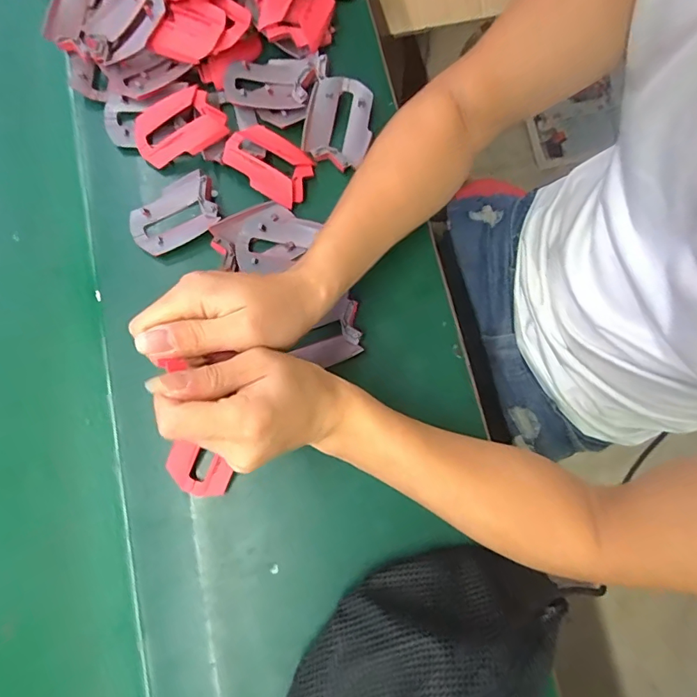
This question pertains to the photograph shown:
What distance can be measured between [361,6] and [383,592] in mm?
541

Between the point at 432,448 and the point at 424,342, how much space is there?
11.5 cm

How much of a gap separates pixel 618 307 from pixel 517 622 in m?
0.263

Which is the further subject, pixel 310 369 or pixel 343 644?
pixel 343 644

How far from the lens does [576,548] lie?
1.037ft

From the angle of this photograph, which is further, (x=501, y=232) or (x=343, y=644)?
(x=501, y=232)

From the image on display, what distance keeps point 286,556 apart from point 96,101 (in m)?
0.438

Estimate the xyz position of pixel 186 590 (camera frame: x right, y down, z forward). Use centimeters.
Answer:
(-12.6, 18.9, 36.5)

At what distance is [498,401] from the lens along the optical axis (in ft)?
1.750

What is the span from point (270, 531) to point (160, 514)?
89mm

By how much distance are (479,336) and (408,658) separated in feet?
1.078

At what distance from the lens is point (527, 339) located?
49.3cm

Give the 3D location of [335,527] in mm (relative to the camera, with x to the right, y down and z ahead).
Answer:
(-11, 145, 377)

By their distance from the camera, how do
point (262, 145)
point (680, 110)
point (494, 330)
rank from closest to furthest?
point (680, 110) < point (262, 145) < point (494, 330)

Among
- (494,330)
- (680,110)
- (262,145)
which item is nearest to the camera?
(680,110)

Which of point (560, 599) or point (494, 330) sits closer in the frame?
point (560, 599)

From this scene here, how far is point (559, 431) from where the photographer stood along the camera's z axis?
50.8 cm

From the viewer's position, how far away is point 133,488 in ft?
1.240

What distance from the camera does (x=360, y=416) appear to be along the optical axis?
313 millimetres

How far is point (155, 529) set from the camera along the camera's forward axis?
372 millimetres

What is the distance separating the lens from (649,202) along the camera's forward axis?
0.324 meters

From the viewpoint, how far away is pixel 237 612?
14.14 inches

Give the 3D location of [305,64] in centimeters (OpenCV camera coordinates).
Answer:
(-4.0, -26.7, 43.9)
